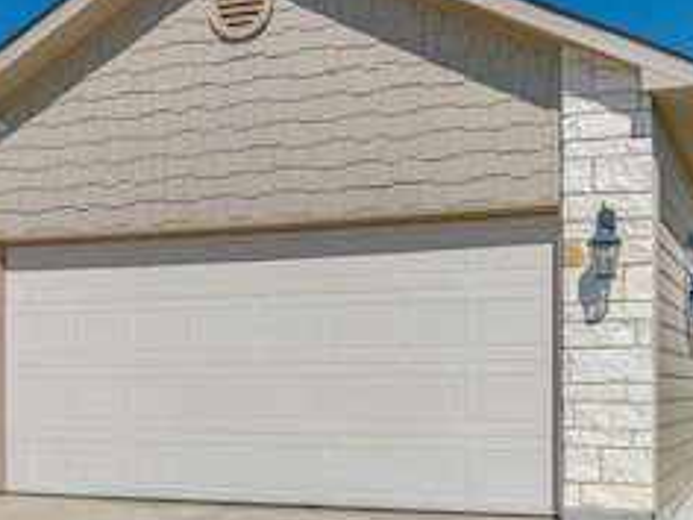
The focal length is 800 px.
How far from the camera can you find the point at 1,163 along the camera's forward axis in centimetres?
836

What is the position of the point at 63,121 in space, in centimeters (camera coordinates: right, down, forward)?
(-236, -116, 809)

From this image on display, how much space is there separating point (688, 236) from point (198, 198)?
4343 millimetres

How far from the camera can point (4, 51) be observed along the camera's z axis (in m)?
7.97

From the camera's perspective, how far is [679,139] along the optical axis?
21.1ft

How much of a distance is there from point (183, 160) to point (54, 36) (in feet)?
5.04

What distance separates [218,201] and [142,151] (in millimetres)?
912

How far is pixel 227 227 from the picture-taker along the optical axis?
23.7 feet

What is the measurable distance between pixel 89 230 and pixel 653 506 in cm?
538

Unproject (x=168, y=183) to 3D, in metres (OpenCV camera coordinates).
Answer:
(-1.39, -0.61, 7.47)

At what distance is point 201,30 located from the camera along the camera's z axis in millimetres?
7470

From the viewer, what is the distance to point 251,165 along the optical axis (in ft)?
23.3

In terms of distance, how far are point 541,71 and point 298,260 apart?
251cm

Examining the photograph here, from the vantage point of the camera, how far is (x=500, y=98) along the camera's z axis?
6113 millimetres

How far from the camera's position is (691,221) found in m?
7.22

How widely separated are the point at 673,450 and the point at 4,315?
20.3 ft

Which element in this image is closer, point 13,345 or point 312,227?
point 312,227

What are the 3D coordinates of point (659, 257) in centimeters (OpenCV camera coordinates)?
(232, -4, 559)

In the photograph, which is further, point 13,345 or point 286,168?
point 13,345

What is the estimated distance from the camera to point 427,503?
241 inches
